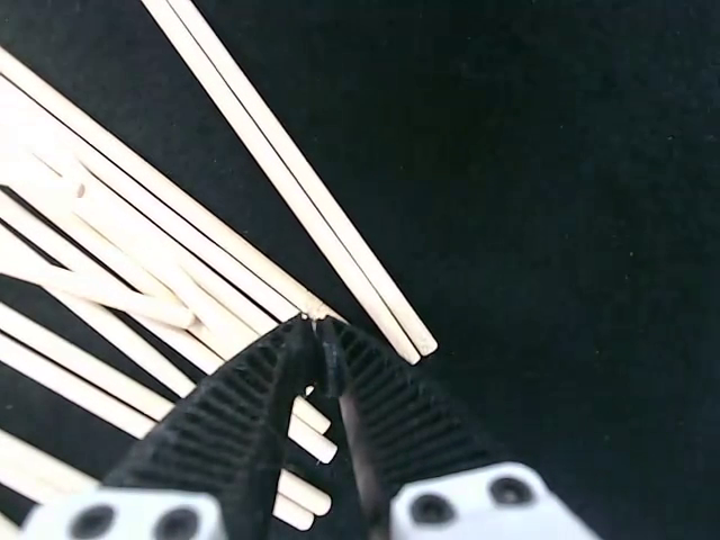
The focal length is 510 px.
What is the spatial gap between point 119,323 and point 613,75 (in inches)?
6.47

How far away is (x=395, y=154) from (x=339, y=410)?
0.253 feet

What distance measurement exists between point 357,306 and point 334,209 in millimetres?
29

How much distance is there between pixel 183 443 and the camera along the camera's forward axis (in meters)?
0.088

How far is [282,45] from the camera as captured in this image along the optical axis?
152 millimetres

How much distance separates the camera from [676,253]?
0.157 metres

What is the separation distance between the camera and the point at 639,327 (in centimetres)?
15.5

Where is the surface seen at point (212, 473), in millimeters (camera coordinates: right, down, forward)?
(-23, 34, 82)

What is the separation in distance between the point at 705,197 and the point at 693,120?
0.079ft

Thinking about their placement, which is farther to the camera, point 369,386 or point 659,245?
point 659,245

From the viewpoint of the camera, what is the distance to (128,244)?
146mm

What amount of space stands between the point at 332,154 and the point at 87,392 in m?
0.097

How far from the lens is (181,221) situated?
0.481 feet

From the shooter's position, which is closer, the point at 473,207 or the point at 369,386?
the point at 369,386

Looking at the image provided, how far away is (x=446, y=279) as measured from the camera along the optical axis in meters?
0.152

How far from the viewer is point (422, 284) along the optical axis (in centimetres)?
15.2

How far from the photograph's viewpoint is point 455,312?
0.499 feet

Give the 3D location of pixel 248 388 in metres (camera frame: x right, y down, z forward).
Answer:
(-0.021, 0.025, 0.102)

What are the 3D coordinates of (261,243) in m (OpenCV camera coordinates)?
(-0.027, -0.006, 0.149)

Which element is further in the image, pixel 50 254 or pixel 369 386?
pixel 50 254

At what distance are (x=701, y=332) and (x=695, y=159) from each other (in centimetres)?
5.3
